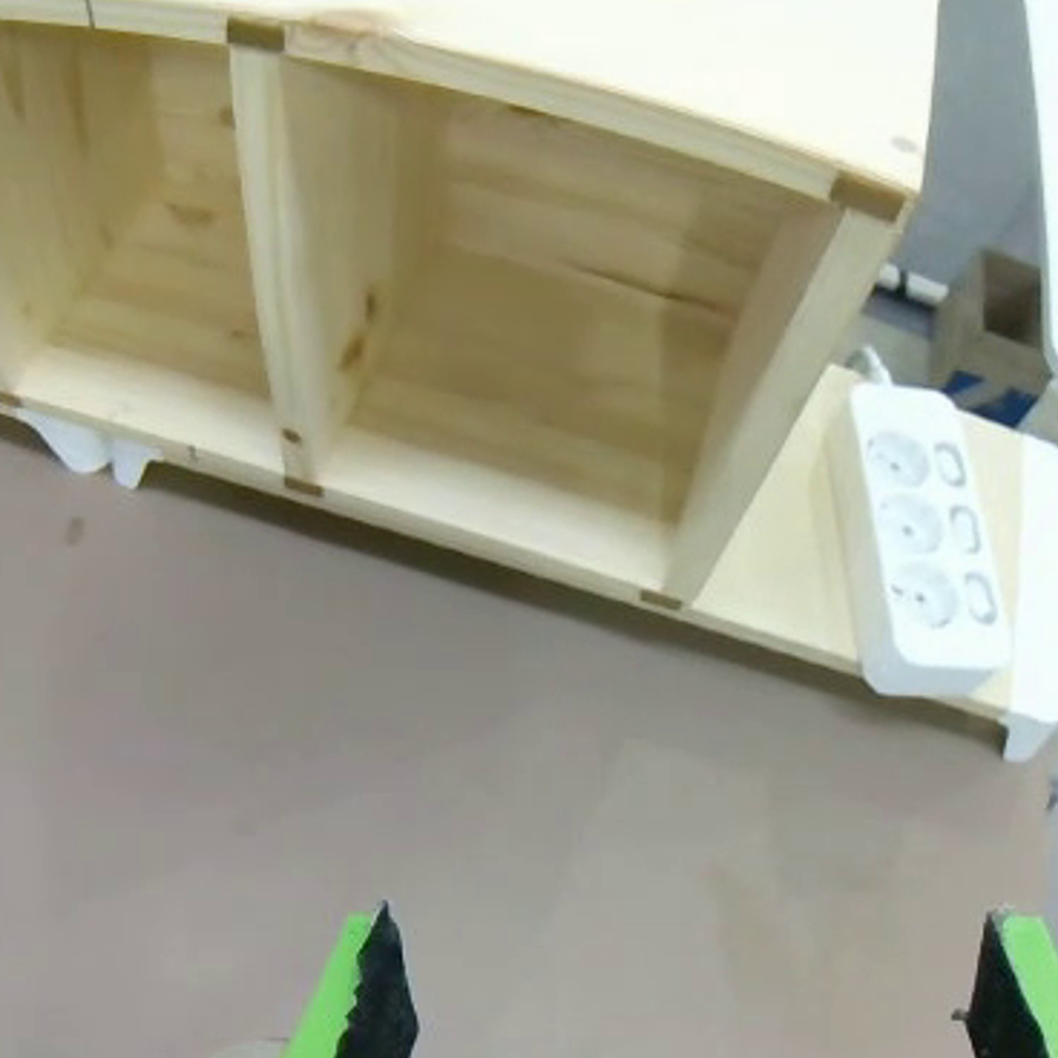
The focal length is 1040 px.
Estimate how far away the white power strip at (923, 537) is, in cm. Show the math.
True span ≈ 7.9 cm
Edges: (845, 548), (985, 529)
Span in the image = √((985 - 845)² + (548 - 529)²) = 141 px
Distance = focal length × true span / span in the image = 1040 × 7.9 / 141 = 58.3 cm
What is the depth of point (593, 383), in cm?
55.6
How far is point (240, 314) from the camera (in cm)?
53.0
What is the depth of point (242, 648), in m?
0.527
